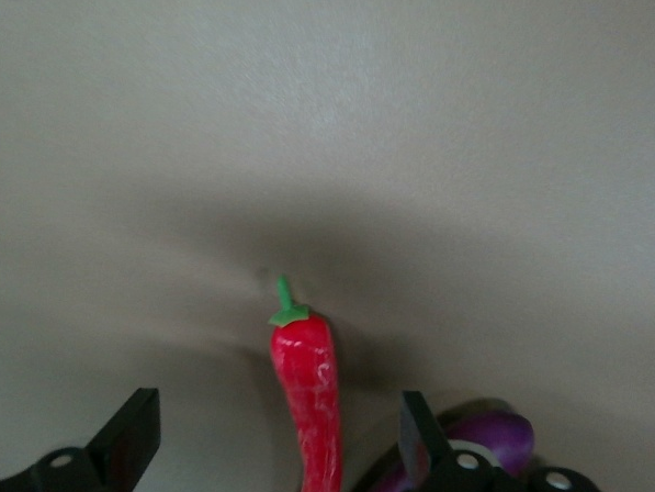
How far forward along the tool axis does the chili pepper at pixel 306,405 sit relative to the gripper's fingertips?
I'd say 46 millimeters.
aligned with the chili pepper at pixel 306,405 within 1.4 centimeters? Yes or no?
no
